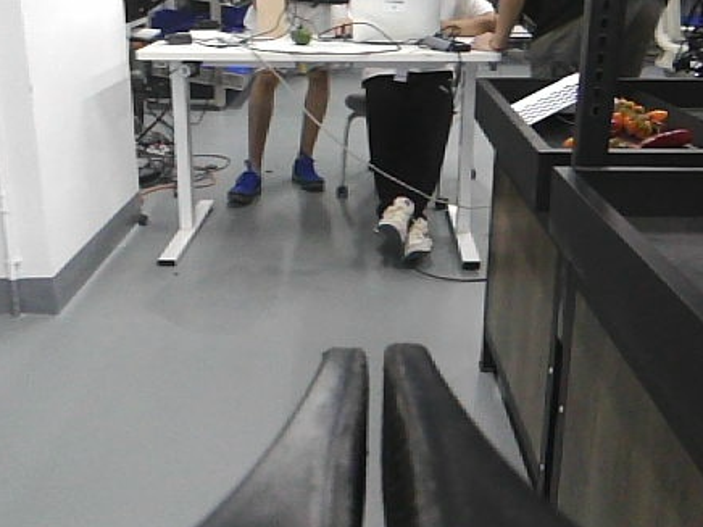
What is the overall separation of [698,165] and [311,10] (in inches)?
90.45

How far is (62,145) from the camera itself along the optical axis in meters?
2.433

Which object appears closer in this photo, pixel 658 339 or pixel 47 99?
pixel 658 339

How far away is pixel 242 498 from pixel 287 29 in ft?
10.149

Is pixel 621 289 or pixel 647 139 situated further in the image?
pixel 647 139

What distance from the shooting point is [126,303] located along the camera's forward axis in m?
2.478

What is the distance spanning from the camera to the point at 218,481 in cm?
168.7

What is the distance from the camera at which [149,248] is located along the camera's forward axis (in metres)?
2.919

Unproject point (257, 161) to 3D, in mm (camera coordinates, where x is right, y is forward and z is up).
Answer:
(-424, 3547, 454)

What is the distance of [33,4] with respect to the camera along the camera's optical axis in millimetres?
2194

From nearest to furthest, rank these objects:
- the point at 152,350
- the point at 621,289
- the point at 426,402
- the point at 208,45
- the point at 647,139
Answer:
the point at 426,402 < the point at 621,289 < the point at 647,139 < the point at 152,350 < the point at 208,45

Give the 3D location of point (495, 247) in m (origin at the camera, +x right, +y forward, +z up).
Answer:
(0.345, 1.914, 0.039)

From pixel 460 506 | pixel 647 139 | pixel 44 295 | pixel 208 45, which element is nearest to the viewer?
pixel 460 506

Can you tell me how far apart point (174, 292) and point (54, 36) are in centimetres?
85.6

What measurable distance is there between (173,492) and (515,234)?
2.884 feet

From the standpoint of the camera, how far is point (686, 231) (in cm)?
109.3

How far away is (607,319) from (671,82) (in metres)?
1.103

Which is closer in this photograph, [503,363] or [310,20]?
[503,363]

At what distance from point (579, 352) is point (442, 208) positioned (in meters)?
2.193

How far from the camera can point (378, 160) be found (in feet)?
10.238

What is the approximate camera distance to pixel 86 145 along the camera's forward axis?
262.8 cm

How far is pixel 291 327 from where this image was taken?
91.58 inches

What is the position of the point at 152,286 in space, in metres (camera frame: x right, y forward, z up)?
(-0.644, 2.608, -0.071)
